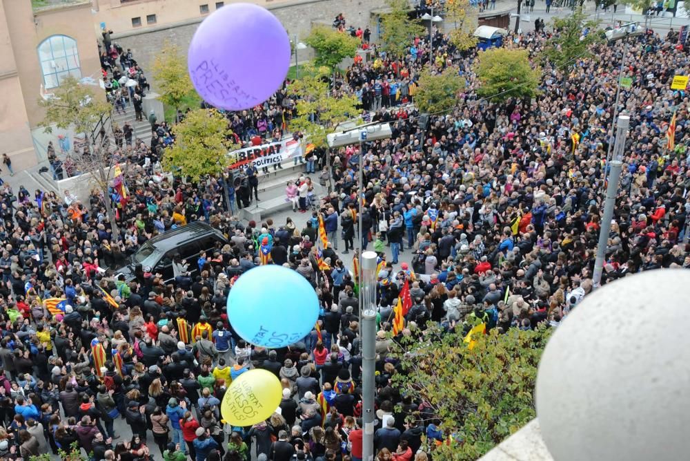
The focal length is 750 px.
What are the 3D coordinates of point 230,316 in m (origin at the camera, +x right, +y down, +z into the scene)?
(-1.63, 1.23, 10.65)

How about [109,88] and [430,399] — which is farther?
[109,88]

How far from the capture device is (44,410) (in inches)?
493

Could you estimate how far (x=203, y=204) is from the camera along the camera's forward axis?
870 inches

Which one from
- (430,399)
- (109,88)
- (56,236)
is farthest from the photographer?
(109,88)

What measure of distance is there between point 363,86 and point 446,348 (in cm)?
2150

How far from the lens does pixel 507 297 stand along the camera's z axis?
596 inches

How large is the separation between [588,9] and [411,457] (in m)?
45.7

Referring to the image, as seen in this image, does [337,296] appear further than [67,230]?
No

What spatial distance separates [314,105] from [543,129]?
25.5ft

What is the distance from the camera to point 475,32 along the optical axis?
40531 mm

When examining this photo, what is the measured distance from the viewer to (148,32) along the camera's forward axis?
3503cm

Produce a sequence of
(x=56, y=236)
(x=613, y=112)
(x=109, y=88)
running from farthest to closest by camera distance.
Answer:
1. (x=109, y=88)
2. (x=613, y=112)
3. (x=56, y=236)

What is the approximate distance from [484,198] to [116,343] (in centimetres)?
1040

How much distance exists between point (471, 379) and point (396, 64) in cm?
2644

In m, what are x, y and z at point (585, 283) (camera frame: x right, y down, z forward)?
(4.71, 1.03, 14.60)

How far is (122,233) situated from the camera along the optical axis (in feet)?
69.0

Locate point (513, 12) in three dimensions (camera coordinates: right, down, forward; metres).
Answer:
(10.88, -14.07, 48.28)

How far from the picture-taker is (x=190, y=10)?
3712cm

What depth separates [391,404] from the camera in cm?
1195

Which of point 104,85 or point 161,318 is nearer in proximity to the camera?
point 161,318

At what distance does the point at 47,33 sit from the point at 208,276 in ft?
53.2

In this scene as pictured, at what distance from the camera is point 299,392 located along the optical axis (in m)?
13.0
